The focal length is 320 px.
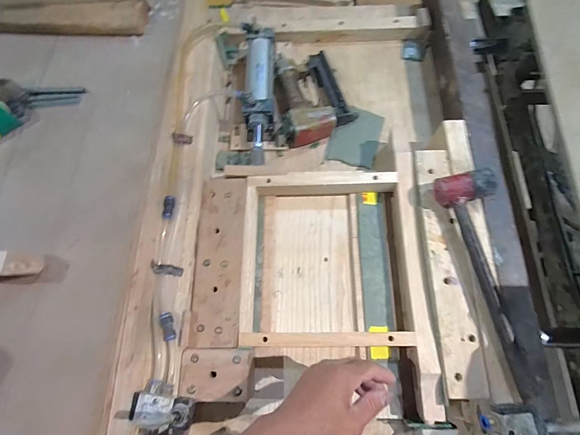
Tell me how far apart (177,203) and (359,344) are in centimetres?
37.5

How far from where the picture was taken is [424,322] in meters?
0.493

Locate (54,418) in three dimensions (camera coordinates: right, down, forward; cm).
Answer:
(-29.1, 25.0, 40.2)

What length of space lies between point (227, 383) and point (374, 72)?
0.692m

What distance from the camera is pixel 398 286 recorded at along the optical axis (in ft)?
1.919

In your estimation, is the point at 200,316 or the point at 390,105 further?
the point at 390,105

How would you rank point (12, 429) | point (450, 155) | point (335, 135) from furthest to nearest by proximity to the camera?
point (335, 135)
point (450, 155)
point (12, 429)

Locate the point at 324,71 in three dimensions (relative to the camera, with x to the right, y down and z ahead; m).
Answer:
(0.075, -0.320, 0.714)

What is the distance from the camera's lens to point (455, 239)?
1.740 ft

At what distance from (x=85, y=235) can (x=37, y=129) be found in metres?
0.232

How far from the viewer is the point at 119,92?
560mm

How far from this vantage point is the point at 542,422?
1.409 feet

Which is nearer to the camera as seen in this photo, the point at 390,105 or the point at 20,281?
the point at 20,281

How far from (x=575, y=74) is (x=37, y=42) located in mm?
947

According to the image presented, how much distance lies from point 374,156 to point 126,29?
0.526m

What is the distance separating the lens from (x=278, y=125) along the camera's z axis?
2.297 ft

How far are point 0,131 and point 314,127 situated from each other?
53.8cm

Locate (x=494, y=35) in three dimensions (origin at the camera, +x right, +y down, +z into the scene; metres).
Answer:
(0.466, -0.414, 0.739)

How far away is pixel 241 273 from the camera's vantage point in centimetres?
53.4

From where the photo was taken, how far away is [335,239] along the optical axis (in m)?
0.600

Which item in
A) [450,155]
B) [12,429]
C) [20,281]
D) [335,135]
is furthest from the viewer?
[335,135]

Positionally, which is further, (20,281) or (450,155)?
(450,155)

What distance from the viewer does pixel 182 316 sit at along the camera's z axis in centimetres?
49.8
